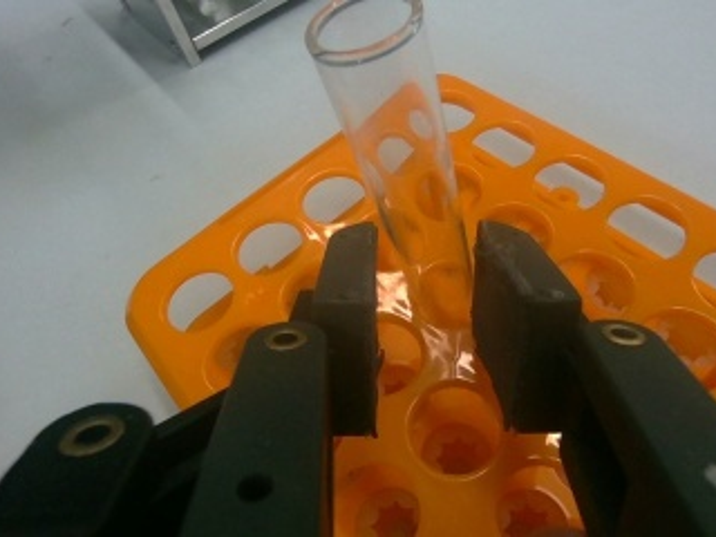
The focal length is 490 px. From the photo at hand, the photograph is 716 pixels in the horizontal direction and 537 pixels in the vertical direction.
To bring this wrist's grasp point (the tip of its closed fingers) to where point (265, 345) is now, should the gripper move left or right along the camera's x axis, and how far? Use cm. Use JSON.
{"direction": "left", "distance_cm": 3.0}

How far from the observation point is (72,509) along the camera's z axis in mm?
50

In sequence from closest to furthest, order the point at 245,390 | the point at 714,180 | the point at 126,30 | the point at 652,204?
the point at 245,390
the point at 652,204
the point at 714,180
the point at 126,30

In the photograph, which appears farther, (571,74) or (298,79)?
(298,79)

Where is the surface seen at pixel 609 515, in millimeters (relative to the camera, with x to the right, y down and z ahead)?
(32, 32, 60)

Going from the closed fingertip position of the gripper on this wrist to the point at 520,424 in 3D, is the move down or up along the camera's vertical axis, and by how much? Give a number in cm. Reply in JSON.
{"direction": "down", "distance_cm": 1.9}

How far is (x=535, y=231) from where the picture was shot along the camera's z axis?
121 millimetres

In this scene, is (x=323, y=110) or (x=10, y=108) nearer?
(x=323, y=110)

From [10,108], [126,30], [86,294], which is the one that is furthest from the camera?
[126,30]

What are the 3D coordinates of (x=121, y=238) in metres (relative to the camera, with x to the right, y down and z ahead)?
(-0.099, -0.013, 0.211)

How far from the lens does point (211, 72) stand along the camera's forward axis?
26.8cm

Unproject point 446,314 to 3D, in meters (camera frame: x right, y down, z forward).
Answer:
(0.018, 0.009, 0.099)

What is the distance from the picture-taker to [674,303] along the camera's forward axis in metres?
0.10

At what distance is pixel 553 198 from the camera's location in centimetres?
12.3

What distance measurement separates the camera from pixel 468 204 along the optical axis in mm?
130

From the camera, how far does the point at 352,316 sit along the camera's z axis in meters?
0.07

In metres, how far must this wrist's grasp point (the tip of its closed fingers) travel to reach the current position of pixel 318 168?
0.06

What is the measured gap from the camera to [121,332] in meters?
0.18

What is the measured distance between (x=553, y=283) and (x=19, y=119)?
0.30 m

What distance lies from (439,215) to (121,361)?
5.69 inches

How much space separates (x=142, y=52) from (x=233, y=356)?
9.73 inches

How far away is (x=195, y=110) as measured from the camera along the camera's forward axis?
251 millimetres

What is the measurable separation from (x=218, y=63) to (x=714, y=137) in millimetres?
243

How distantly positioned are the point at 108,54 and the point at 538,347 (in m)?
0.32

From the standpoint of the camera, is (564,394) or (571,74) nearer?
(564,394)

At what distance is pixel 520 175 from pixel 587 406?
0.08m

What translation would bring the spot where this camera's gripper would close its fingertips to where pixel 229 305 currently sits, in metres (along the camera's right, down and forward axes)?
(-0.048, 0.003, 0.012)
